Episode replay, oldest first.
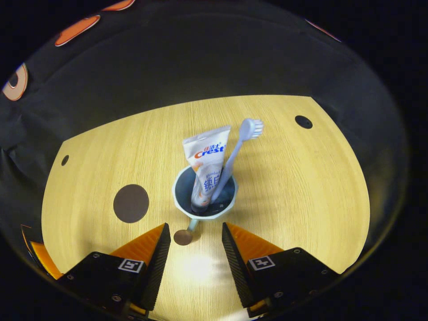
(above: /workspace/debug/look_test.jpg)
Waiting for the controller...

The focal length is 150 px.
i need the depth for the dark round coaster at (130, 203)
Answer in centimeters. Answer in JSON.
{"value_cm": 24.1}

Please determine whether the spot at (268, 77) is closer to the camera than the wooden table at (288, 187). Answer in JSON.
{"value": false}

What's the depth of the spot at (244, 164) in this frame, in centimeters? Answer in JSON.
{"value_cm": 27.2}

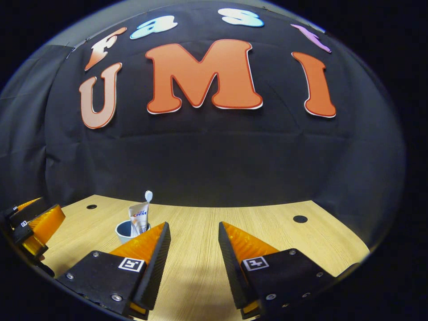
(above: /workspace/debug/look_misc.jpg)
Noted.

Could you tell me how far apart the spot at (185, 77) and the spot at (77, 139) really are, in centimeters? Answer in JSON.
{"value_cm": 53.3}

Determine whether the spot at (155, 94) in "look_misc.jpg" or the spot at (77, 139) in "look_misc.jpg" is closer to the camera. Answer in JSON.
{"value": "spot at (155, 94) in \"look_misc.jpg\""}

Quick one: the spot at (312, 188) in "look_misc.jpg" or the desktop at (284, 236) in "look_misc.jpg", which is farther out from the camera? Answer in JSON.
{"value": "spot at (312, 188) in \"look_misc.jpg\""}

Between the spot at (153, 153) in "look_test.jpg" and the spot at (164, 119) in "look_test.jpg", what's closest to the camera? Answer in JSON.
{"value": "spot at (153, 153) in \"look_test.jpg\""}

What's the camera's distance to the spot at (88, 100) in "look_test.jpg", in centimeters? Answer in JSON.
{"value_cm": 26.2}

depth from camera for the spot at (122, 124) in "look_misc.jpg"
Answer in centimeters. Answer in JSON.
{"value_cm": 37.9}

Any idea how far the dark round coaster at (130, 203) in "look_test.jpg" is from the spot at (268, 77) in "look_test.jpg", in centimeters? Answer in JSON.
{"value_cm": 48.9}

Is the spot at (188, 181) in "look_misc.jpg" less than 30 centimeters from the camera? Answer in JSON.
{"value": false}

